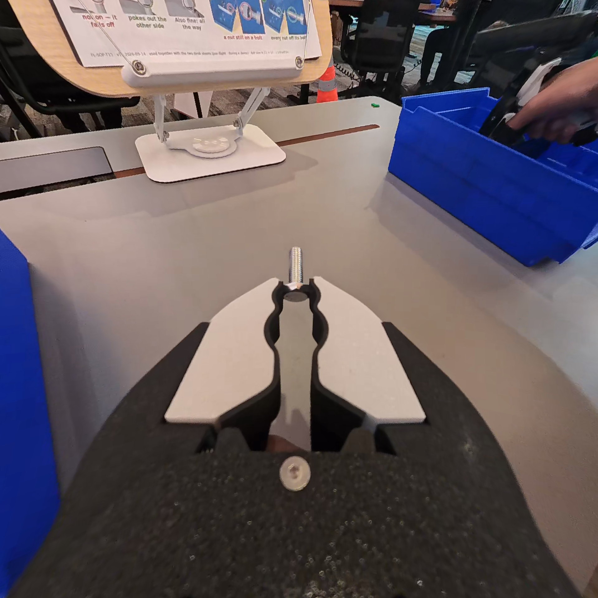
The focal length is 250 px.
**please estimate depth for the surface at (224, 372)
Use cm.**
7 centimetres from the camera.

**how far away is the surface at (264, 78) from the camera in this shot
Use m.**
0.32 metres.

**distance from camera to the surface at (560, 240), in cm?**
Estimated at 28 centimetres.

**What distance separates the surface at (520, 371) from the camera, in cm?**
Close to 23 centimetres.

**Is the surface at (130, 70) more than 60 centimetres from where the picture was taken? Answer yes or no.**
No.

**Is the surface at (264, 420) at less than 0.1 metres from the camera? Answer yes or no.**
Yes.

